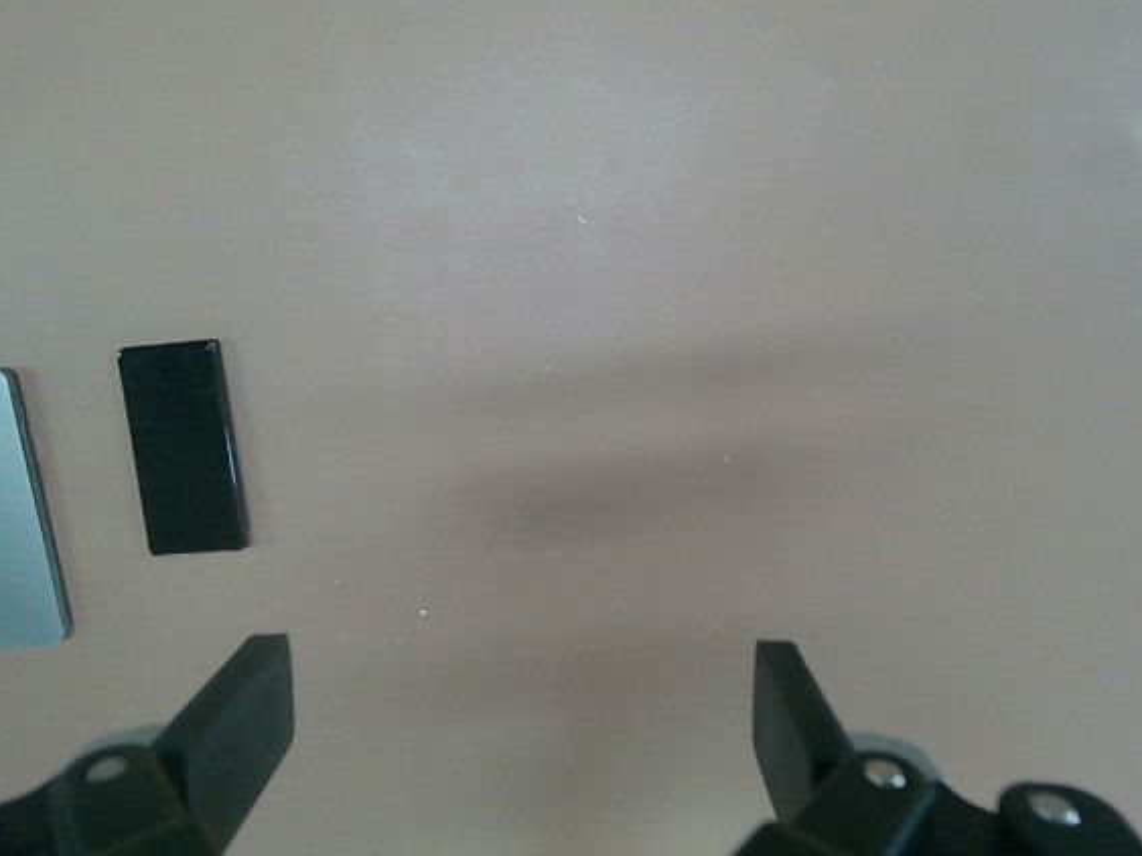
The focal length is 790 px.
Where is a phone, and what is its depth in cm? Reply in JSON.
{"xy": [175, 380], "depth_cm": 56.3}
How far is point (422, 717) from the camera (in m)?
0.60
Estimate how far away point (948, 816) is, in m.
0.10
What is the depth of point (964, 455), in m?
0.58
